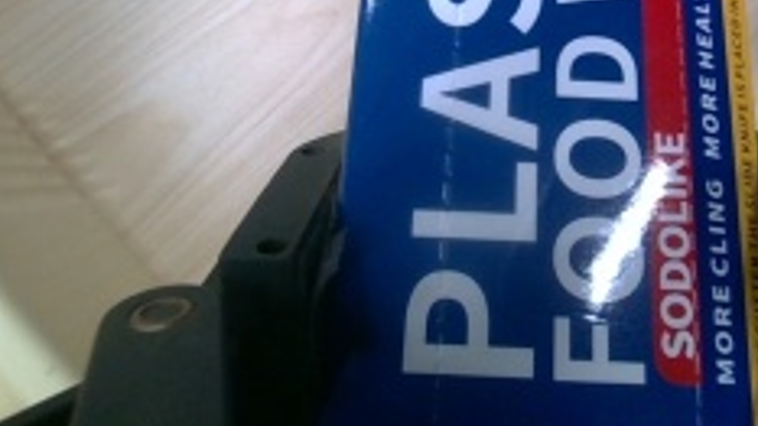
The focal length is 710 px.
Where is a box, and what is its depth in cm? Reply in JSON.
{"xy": [554, 395], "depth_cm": 8.0}
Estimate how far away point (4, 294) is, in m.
0.15
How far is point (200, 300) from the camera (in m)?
0.07
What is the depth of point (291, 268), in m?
0.07
